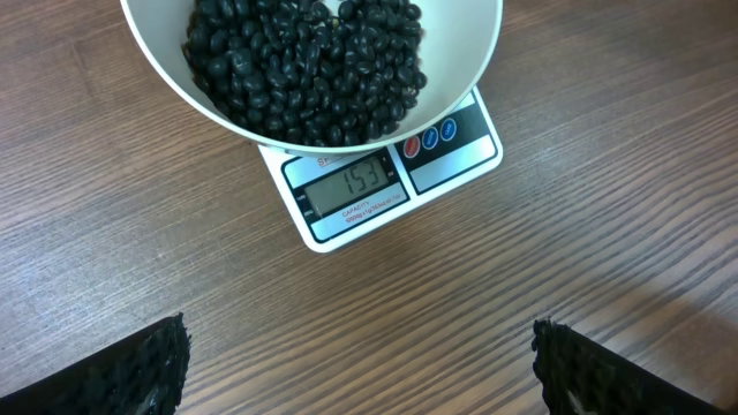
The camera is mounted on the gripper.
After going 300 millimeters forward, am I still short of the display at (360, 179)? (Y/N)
N

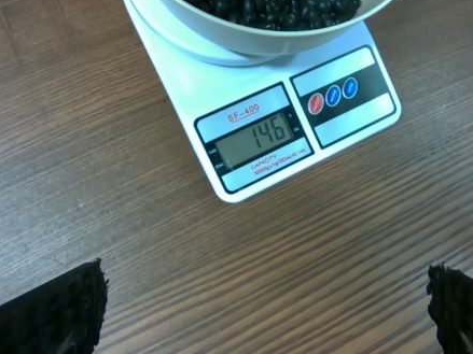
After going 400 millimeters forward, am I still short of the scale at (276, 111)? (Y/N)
N

